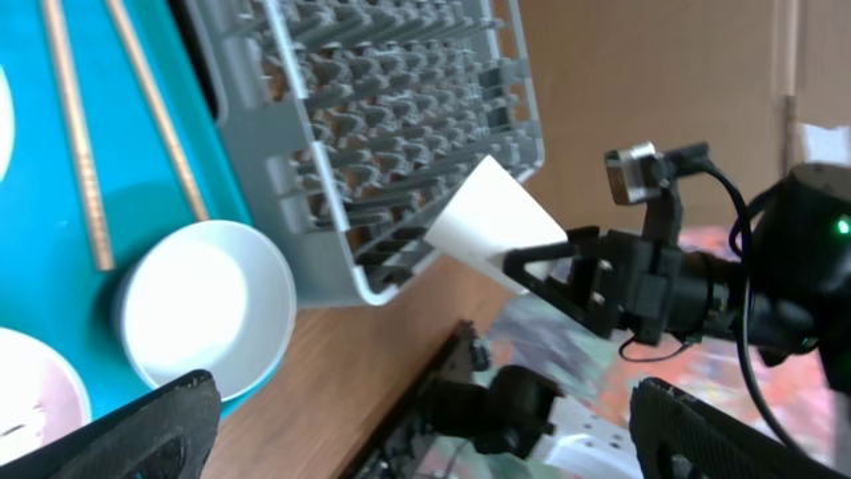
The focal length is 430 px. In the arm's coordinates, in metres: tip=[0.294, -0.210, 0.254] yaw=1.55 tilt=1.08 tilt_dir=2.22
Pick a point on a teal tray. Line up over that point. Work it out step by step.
Teal tray: pixel (55, 290)
Where the gripper would land: (36, 329)
Gap right in the image ≈ 0.007 m
Gap up in the image ≈ 0.022 m
Image right, in the arm's axes = (cos(yaw), sin(yaw)) = (cos(1.55), sin(1.55)) = (0.021, 1.000)
Image up, in the arm's axes = (-sin(yaw), cos(yaw)) = (-1.000, 0.021)
Move = gap right × image right + gap up × image up = 0.007 × (0.021, 1.000) + 0.022 × (-1.000, 0.021) = (-0.022, 0.007) m
Goal = tip + move = (0.294, -0.210) + (-0.022, 0.007) = (0.272, -0.203) m
Length of the move = √((-0.022)² + 0.007²) = 0.023 m
Already lined up (within 0.02 m)? 0.023 ≥ 0.02, so no
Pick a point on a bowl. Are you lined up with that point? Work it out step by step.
Bowl: pixel (205, 300)
Where the gripper would land: (36, 329)
Gap right in the image ≈ 0.096 m
Gap up in the image ≈ 0.017 m
Image right, in the arm's axes = (cos(yaw), sin(yaw)) = (cos(1.55), sin(1.55)) = (0.021, 1.000)
Image up, in the arm's axes = (-sin(yaw), cos(yaw)) = (-1.000, 0.021)
Move = gap right × image right + gap up × image up = 0.096 × (0.021, 1.000) + 0.017 × (-1.000, 0.021) = (-0.015, 0.096) m
Goal = tip + move = (0.294, -0.210) + (-0.015, 0.096) = (0.279, -0.114) m
Length of the move = √((-0.015)² + 0.096²) = 0.097 m
Lined up (within 0.02 m)? 0.097 ≥ 0.02, so no
